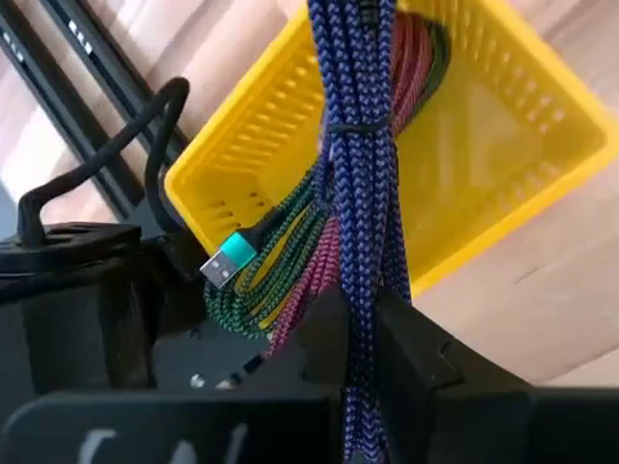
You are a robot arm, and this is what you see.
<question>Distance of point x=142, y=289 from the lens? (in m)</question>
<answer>0.198 m.</answer>
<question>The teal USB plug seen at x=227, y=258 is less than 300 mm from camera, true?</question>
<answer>Yes.</answer>
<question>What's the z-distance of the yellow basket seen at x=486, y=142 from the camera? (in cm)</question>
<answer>19.6 cm.</answer>
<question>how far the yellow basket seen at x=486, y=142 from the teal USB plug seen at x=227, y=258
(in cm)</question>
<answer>13.2 cm.</answer>
